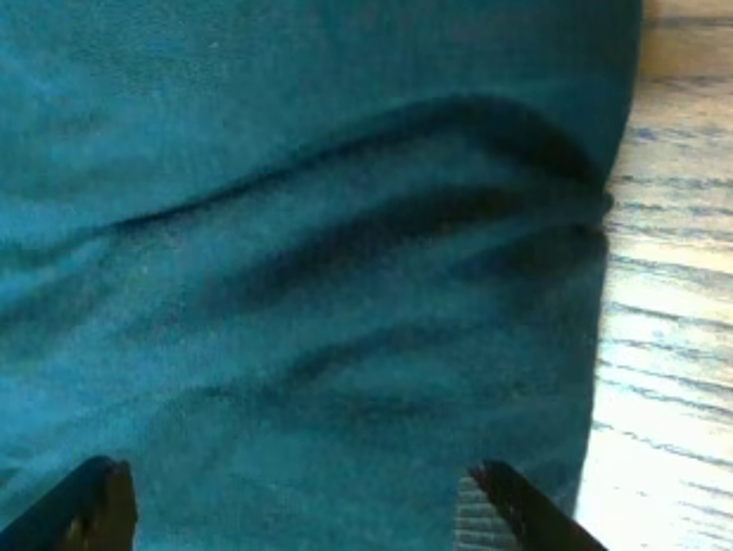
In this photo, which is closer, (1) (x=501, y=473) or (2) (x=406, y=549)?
(1) (x=501, y=473)

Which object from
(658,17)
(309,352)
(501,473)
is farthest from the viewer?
(309,352)

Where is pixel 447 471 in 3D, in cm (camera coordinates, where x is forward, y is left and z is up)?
(15.0, -1.5, -3.7)

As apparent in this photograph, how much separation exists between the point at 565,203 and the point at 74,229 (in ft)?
0.309

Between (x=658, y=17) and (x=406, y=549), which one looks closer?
(x=658, y=17)

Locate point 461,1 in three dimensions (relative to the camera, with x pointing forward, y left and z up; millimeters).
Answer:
(117, -14, 42)

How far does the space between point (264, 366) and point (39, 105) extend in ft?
0.220

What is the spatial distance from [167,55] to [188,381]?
6.5 cm

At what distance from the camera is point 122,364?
15.5 centimetres

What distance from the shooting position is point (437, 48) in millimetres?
121

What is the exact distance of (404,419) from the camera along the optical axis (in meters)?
0.149

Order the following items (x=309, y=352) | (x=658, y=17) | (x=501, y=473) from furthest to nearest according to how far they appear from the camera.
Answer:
1. (x=309, y=352)
2. (x=658, y=17)
3. (x=501, y=473)

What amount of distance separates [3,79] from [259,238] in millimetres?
60

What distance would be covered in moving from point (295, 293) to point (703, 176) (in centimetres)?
7.1

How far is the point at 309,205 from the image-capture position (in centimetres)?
13.5

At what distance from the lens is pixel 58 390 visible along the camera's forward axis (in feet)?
0.540

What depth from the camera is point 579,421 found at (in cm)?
15.2

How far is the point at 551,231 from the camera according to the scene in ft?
0.441

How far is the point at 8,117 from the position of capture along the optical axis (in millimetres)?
145

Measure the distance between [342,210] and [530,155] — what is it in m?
0.033

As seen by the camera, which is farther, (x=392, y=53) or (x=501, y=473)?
(x=392, y=53)

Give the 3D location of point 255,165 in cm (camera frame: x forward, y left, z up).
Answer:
(13.5, 2.0, 2.0)

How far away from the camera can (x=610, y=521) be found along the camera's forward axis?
0.537 ft
